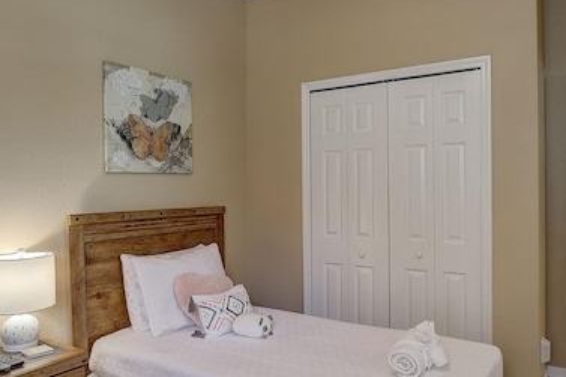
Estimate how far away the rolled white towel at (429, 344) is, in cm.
202.0
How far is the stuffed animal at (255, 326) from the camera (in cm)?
245.5
